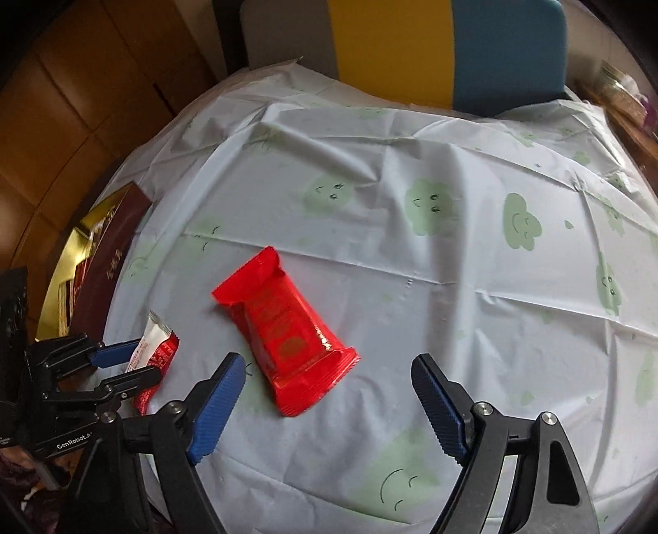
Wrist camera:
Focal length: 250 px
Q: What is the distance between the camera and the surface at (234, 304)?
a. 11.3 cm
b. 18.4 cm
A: b
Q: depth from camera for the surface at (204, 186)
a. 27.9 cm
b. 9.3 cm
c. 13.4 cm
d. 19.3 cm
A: a
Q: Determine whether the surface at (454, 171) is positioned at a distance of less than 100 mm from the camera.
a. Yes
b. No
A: b
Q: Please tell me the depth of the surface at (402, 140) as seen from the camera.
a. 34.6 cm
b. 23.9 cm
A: b
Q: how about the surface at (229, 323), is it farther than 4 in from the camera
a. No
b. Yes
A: b
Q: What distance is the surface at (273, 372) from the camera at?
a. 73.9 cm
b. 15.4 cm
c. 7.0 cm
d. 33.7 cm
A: b
